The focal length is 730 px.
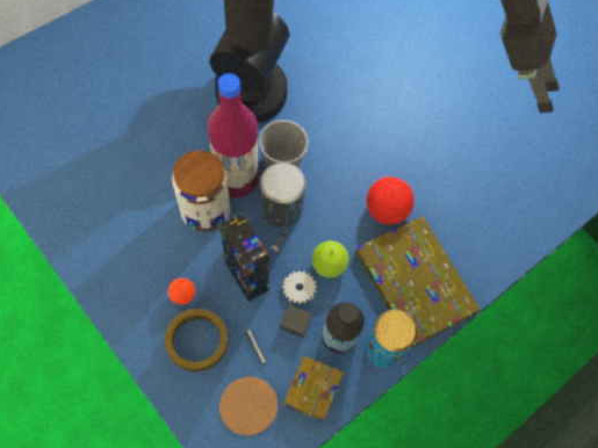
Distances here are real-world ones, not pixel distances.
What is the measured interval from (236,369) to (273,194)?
0.289 metres

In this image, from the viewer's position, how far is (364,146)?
1356 millimetres

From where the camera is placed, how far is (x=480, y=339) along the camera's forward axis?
202.4 cm

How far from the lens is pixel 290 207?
1.208 metres

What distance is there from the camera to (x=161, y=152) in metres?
1.333

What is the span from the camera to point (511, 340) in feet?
6.647

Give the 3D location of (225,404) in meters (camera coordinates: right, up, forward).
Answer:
(-0.114, -0.284, 1.158)

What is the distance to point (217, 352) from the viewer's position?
1.170 meters

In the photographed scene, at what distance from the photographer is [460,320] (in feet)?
3.977

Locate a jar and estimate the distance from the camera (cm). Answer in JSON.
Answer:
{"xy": [201, 190], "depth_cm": 114.1}

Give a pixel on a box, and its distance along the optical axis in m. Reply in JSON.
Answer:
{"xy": [245, 257], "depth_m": 1.080}

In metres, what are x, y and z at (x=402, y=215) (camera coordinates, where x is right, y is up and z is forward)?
(0.178, 0.015, 1.244)

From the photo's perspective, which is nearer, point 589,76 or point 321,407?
point 321,407

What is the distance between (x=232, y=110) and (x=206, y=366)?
40.0 cm

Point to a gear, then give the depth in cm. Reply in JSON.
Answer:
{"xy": [299, 281], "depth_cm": 123.4}

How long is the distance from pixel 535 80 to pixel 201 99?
0.636m

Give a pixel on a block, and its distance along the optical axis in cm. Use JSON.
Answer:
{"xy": [295, 320], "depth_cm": 119.4}

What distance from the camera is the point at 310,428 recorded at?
115.2cm

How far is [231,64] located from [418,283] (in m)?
0.482
